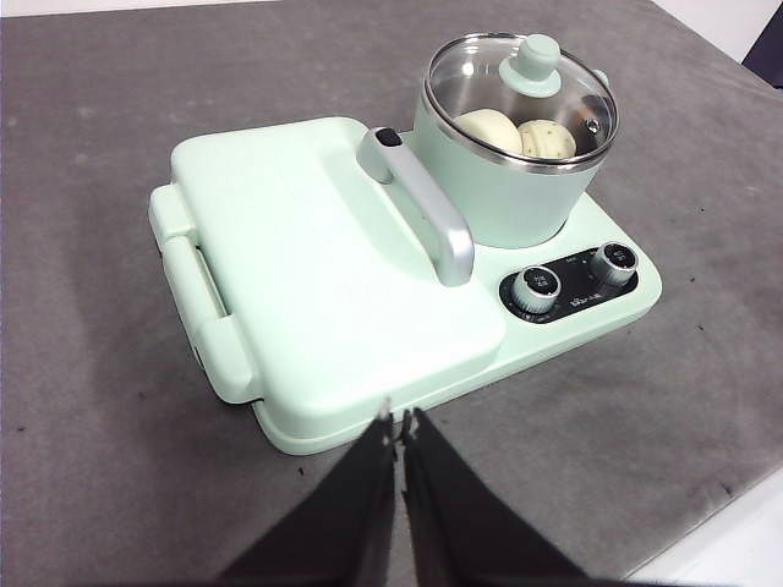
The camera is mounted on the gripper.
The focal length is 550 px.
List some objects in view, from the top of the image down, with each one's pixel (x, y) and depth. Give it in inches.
- glass pot lid: [527, 80]; 16.3 in
- mint green pot: [505, 199]; 16.5 in
- mint green electric grill: [322, 273]; 14.3 in

